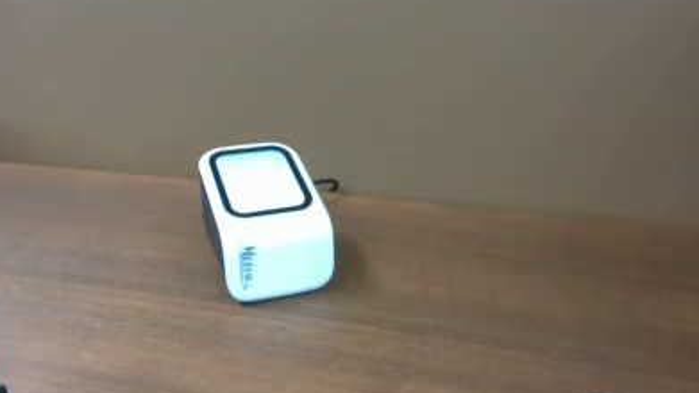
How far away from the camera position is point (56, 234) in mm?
524

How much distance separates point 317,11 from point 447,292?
295 millimetres

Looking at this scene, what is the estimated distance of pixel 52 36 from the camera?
615 millimetres

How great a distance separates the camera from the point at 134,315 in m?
0.421

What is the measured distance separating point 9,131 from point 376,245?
1.557 feet

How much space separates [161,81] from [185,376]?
365 mm

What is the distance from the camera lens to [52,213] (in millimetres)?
566

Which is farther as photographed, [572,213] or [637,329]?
[572,213]

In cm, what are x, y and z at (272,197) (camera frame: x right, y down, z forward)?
(-6.2, 0.1, 46.0)

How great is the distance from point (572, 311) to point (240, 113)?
377 mm

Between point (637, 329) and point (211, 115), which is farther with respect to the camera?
point (211, 115)

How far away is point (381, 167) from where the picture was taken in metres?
0.627

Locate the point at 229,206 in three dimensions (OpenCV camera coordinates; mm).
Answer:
(-93, 8, 443)

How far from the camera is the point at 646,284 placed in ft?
1.645

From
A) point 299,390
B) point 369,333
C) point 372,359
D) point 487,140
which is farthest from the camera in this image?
point 487,140

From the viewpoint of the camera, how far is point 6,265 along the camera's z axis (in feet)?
1.551

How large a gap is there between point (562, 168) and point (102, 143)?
0.507m

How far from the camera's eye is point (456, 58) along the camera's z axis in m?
0.569

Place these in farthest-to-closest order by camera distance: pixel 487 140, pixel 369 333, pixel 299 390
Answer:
pixel 487 140, pixel 369 333, pixel 299 390

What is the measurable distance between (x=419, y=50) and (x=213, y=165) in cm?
23.3

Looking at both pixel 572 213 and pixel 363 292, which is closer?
pixel 363 292

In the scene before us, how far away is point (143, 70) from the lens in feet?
2.023

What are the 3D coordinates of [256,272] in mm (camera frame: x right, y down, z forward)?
(-71, 58, 436)
